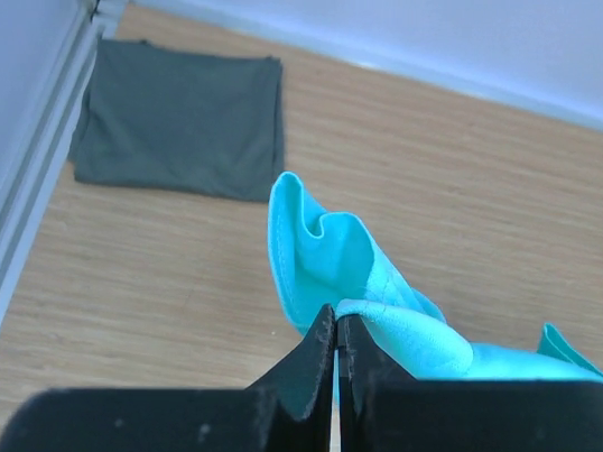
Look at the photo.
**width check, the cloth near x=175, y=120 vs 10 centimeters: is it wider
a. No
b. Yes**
b. Yes

